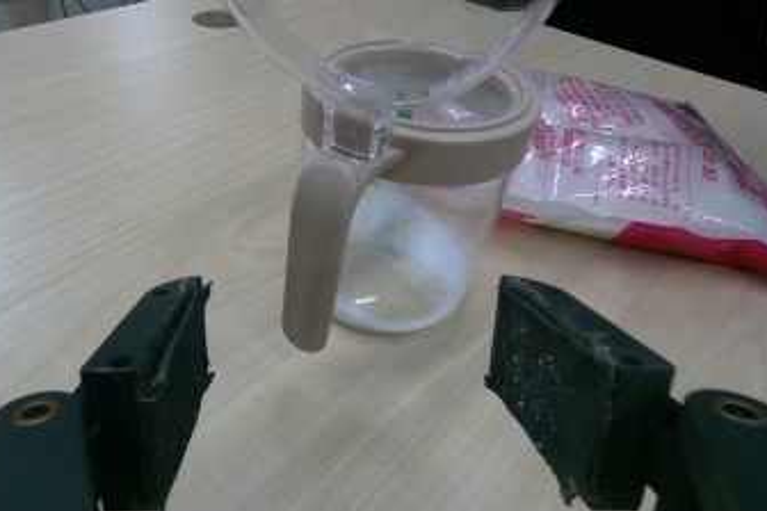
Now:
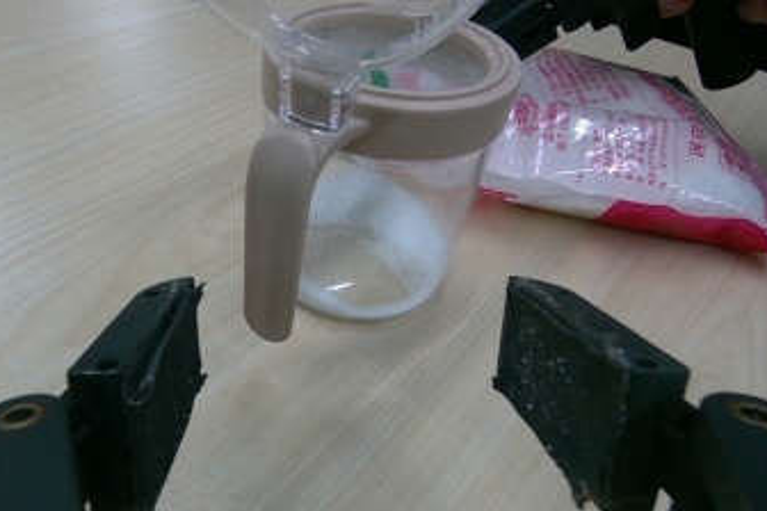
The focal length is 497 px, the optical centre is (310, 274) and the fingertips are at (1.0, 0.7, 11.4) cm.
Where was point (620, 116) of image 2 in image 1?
[634, 142]
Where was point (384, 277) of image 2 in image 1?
[408, 292]
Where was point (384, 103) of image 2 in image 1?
[416, 135]
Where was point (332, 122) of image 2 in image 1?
[371, 152]
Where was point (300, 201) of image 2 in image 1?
[341, 224]
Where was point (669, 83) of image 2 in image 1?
[682, 110]
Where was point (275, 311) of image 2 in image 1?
[312, 323]
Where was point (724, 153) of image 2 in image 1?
[736, 177]
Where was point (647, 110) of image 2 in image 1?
[660, 136]
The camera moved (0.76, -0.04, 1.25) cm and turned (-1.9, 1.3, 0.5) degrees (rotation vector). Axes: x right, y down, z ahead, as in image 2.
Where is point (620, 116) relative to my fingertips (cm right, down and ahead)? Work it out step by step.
In image 1: (634, 142)
Lens distortion: small
Corrected for the turn = (634, 142) rotated by (1.9, -1.3, -0.5) degrees = (620, 123)
Disparity in y = 123 − 116 = 7 px, too small to triangulate
Depth ≈ 22.3 cm
Right of the camera ≈ 14.1 cm
Down from the camera ≈ -7.2 cm
Offset = (right, down, depth) − fingertips = (14.1, -7.2, 22.3) − (1.0, 0.7, 11.4) = (13.1, -7.9, 10.9) cm
Between the fingers? no
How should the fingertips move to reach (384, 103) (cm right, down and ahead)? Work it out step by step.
In image 1: (416, 135)
Lens distortion: small
Corrected for the turn = (416, 135) rotated by (1.9, -1.3, -0.5) degrees = (404, 117)
Disparity in x = 404 − 384 = 20 px
Pixels from centre = 404 − 310 = 94 px
Depth = (focal length × move right − pixels from centre × move ahead) / disparity = (497 × 0.76 − 94 × 1.25) / 20 = (377.72 − 117.5) / 20 = 260.22 / 20 = 13.0 cm
Right of the camera = (x − centre x) × depth / focal length = (384 − 310) × 13.0 / 497 = 1.9 cm
Down from the camera = (y − centre y) × depth / focal length = (103 − 274) × 13.0 / 497 = -4.5 cm
Offset = (right, down, depth) − fingertips = (1.9, -4.5, 13.0) − (1.0, 0.7, 11.4) = (0.9, -5.2, 1.6) cm
Between the fingers? no
